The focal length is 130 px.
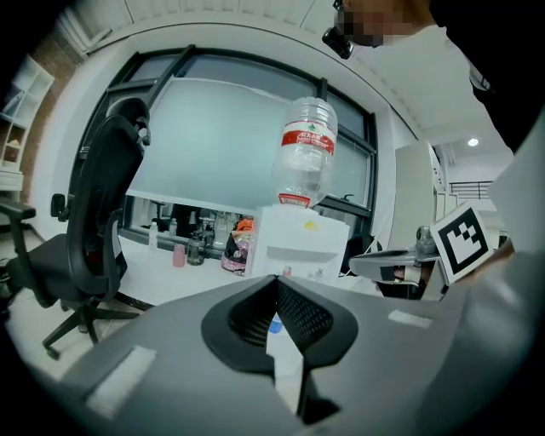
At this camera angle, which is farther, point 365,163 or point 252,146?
point 365,163

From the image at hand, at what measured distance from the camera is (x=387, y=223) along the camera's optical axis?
1.125 metres

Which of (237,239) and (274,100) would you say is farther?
(274,100)

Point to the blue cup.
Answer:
(275, 324)

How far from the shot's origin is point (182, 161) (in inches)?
33.33

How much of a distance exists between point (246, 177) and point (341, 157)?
1.031m

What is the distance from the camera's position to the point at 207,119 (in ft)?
2.828

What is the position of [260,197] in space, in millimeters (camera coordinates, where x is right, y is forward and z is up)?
(-107, 1038, 147)

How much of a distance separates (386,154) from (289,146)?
63.34 inches

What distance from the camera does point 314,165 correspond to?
385 mm

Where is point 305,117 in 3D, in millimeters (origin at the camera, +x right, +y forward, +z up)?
(112, 381, 344)

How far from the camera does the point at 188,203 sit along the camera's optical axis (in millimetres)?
887

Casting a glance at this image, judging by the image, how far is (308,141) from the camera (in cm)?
37.7

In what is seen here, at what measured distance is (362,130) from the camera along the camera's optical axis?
1.360 meters

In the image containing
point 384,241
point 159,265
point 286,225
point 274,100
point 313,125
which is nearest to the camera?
point 286,225

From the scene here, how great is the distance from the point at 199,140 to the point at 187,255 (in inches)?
34.48

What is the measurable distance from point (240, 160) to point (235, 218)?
472mm

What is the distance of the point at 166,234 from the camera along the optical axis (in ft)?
3.071
